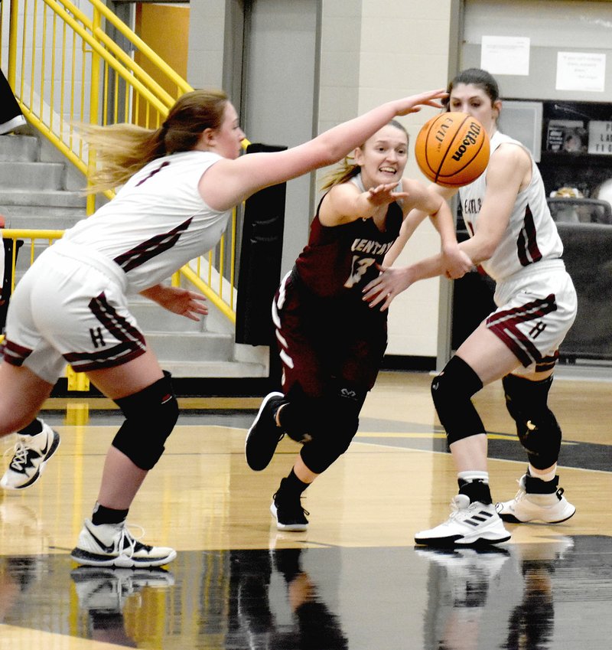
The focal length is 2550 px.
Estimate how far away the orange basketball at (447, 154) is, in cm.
840.2
